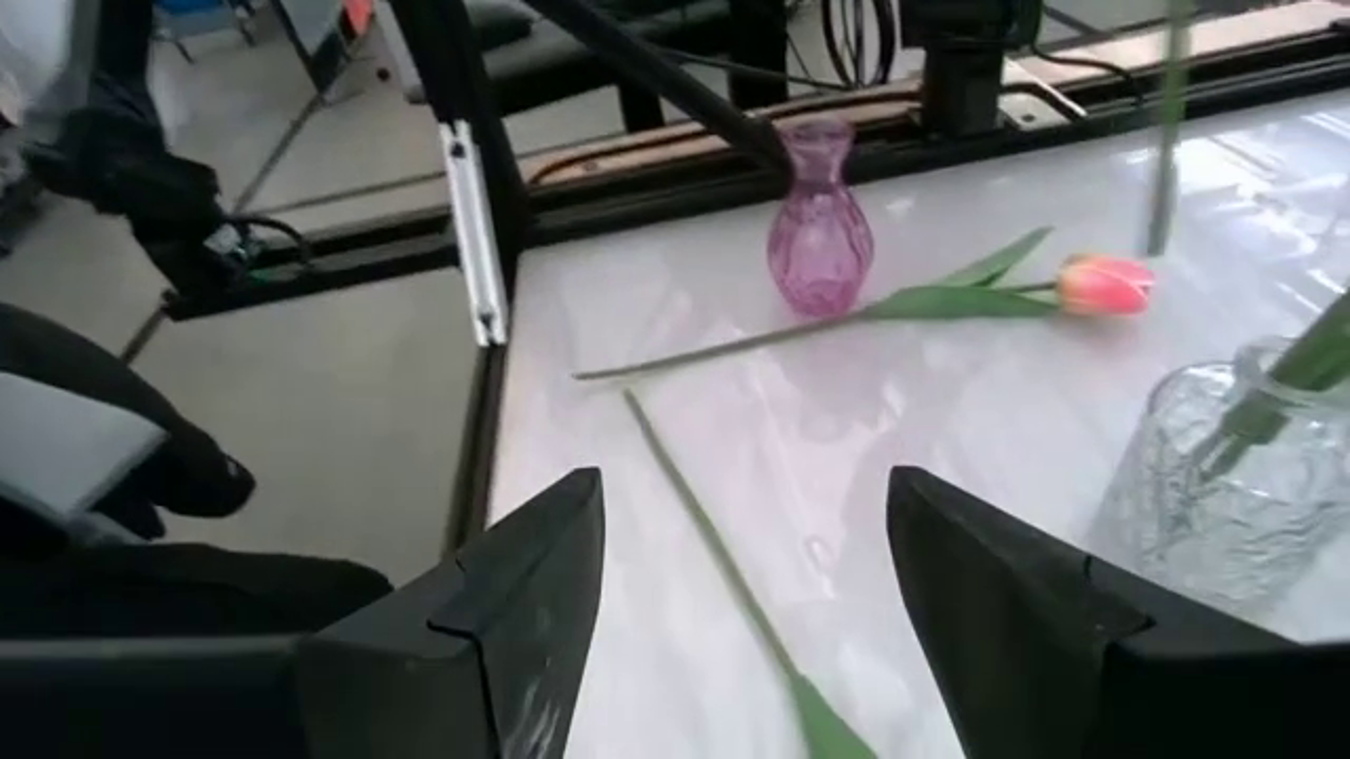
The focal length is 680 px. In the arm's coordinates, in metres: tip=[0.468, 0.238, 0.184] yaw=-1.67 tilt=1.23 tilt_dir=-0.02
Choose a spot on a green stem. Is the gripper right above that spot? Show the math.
Green stem: at (718, 551)
Where the gripper would land: below the picture
Offset right in the picture ~ -0.031 m
Offset up in the picture ~ 0.116 m
Picture right, in the arm's axes = (cos(yaw), sin(yaw)) = (cos(-1.67), sin(-1.67)) = (-0.099, -0.995)
Picture up, in the arm's axes = (-sin(yaw), cos(yaw)) = (0.995, -0.099)
Move = offset right * picture right + offset up * picture up = -0.031 * (-0.099, -0.995) + 0.116 * (0.995, -0.099) = (0.118, 0.019) m
Target = tip + move = (0.468, 0.238) + (0.118, 0.019) = (0.586, 0.257) m
Length of the move = sqrt(0.118**2 + 0.019**2) = 0.120 m
Lined up (within 0.02 m)? 0.120 >= 0.02, so no
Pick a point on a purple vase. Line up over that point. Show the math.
Purple vase: at (819, 222)
Where the gripper would land: below the picture
Offset right in the picture ~ 0.043 m
Offset up in the picture ~ 0.274 m
Picture right, in the arm's axes = (cos(yaw), sin(yaw)) = (cos(-1.67), sin(-1.67)) = (-0.099, -0.995)
Picture up, in the arm's axes = (-sin(yaw), cos(yaw)) = (0.995, -0.099)
Move = offset right * picture right + offset up * picture up = 0.043 * (-0.099, -0.995) + 0.274 * (0.995, -0.099) = (0.268, -0.070) m
Target = tip + move = (0.468, 0.238) + (0.268, -0.070) = (0.736, 0.168) m
Length of the move = sqrt(0.268**2 + (-0.070)**2) = 0.277 m
Lined up already (within 0.02 m)? 0.277 >= 0.02, so no
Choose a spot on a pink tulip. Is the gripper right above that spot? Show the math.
Pink tulip: at (1100, 285)
Where the gripper would land: below the picture
Offset right in the picture ~ 0.183 m
Offset up in the picture ~ 0.237 m
Picture right, in the arm's axes = (cos(yaw), sin(yaw)) = (cos(-1.67), sin(-1.67)) = (-0.099, -0.995)
Picture up, in the arm's axes = (-sin(yaw), cos(yaw)) = (0.995, -0.099)
Move = offset right * picture right + offset up * picture up = 0.183 * (-0.099, -0.995) + 0.237 * (0.995, -0.099) = (0.218, -0.206) m
Target = tip + move = (0.468, 0.238) + (0.218, -0.206) = (0.686, 0.032) m
Length of the move = sqrt(0.218**2 + (-0.206)**2) = 0.300 m
Lined up (within 0.02 m)? 0.300 >= 0.02, so no
